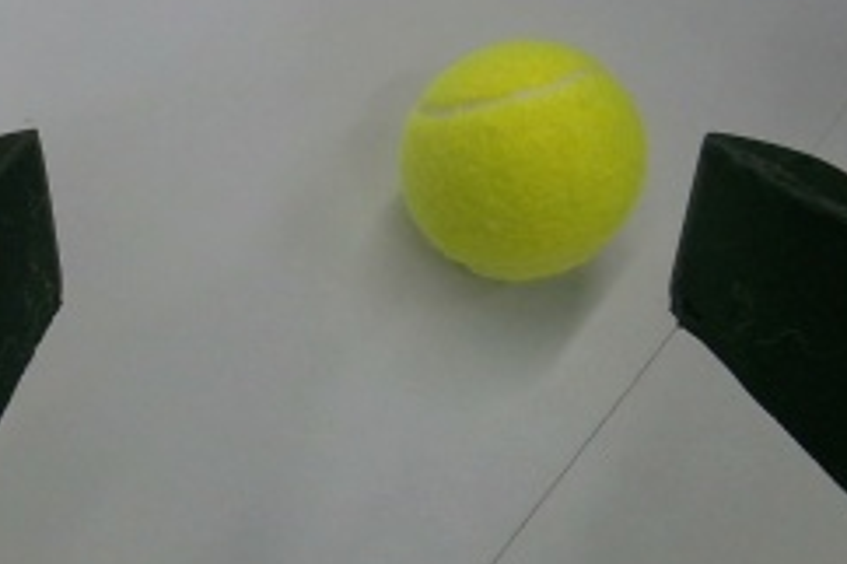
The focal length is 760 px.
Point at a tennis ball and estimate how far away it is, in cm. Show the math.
Position in the image: (523, 155)
Edges: (435, 246), (608, 73)
Apparent size = sqrt((608 - 435)**2 + (246 - 73)**2) = 245 px
Real size ~ 6.4 cm
Depth = focal length * real size / apparent size = 760 * 6.4 / 245 = 19.9 cm
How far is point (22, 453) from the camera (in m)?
0.196
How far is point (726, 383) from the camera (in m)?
0.223
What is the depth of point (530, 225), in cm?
19.1
